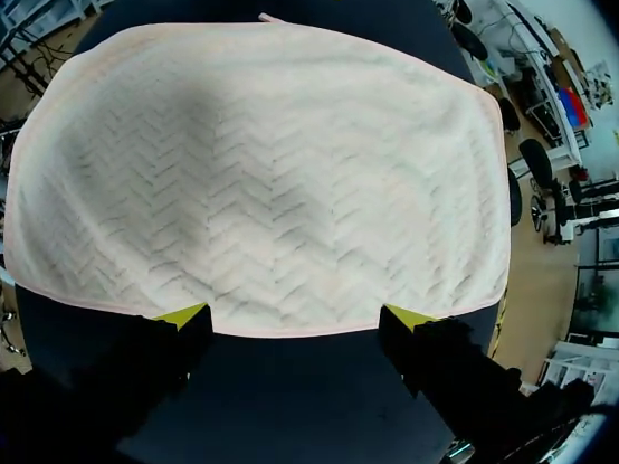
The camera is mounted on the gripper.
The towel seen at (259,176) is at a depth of 7.6 in.
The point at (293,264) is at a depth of 7.5 in.
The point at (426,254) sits 8.5 in from the camera.
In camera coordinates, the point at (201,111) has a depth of 7.3 in.
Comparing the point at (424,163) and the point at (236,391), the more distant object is the point at (424,163).
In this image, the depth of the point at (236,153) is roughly 7.5 in.
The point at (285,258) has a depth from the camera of 7.4 in.
